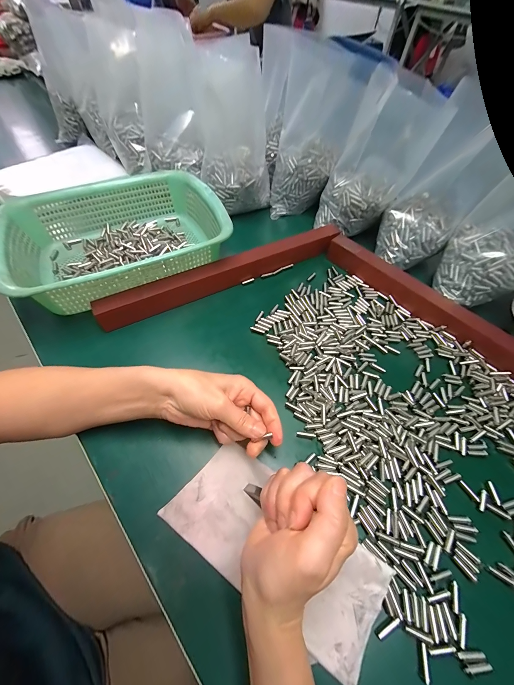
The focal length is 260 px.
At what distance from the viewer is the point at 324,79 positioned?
35.7 cm

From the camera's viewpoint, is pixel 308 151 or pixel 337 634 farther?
pixel 308 151

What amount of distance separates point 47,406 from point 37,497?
449 millimetres

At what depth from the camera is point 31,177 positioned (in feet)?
1.831

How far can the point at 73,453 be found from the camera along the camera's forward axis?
571mm

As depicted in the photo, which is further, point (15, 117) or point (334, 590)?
point (15, 117)

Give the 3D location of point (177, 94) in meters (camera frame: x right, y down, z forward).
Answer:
(-0.141, -0.436, 0.454)

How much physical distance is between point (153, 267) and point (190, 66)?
0.368 meters

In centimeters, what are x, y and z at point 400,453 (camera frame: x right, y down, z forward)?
(15.2, 11.7, 27.3)

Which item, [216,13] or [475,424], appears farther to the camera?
[216,13]

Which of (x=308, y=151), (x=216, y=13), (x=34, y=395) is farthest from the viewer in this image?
(x=216, y=13)

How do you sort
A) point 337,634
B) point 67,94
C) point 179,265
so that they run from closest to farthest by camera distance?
point 337,634, point 179,265, point 67,94

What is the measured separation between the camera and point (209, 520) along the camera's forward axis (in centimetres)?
23.9

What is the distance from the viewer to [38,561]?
32.5 cm

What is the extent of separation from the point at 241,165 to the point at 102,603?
0.671 metres

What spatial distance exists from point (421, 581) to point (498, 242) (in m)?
0.407

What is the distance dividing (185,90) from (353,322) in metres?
0.497

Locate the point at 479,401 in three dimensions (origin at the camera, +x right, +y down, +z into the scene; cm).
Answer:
(26.8, 7.1, 31.1)

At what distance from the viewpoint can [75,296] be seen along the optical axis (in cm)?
32.1

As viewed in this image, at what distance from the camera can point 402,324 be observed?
1.229 feet

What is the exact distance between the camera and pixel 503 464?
276 millimetres

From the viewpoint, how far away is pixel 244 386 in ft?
0.852

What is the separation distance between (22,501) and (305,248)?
729mm
